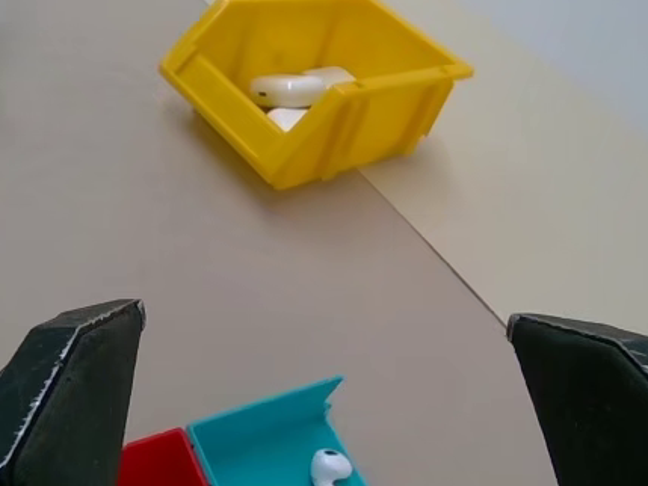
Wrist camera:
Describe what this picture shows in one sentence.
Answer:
Two dark gripper fingers are seen above a pale surface with yellow, teal and red bins, with small white objects in the yellow and teal ones.
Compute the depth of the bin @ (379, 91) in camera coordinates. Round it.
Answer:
approx. 37cm
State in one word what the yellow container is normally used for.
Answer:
Storage
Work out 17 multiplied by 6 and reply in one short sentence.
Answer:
17 multiplied by 6 is 102.
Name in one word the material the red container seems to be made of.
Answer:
Plastic
